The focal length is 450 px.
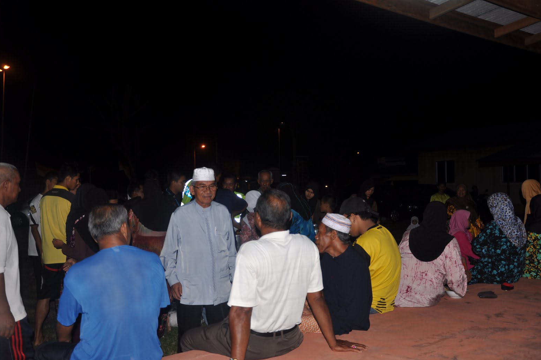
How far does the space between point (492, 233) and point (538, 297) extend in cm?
114

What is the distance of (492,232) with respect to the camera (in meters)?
6.76

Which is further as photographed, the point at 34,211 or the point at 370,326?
the point at 34,211

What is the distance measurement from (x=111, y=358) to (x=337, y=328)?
86.7 inches

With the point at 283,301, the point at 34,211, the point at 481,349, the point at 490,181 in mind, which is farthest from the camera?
the point at 490,181

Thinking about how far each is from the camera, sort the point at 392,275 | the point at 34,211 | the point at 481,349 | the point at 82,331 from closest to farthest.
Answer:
the point at 82,331
the point at 481,349
the point at 392,275
the point at 34,211

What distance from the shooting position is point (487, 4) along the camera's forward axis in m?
5.46

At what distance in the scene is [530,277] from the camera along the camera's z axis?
7250 mm

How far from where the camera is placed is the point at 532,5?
5247 millimetres

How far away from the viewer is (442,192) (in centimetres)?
1350

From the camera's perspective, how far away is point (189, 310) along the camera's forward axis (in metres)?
4.12

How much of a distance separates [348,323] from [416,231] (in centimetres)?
172

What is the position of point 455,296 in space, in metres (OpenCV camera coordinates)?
(2.43, 1.52, 5.92)

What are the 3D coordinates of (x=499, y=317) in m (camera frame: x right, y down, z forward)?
(2.55, 1.53, 5.04)

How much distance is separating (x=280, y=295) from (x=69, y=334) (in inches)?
56.9

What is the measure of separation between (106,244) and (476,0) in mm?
4904

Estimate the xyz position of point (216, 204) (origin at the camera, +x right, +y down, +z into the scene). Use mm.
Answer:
(-531, 239, 4416)

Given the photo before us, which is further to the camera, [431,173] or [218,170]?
[431,173]

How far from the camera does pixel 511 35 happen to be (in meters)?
6.35

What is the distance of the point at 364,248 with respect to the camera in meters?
4.88

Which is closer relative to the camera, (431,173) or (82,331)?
(82,331)

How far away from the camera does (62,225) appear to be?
5.11 meters

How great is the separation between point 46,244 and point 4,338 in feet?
7.33
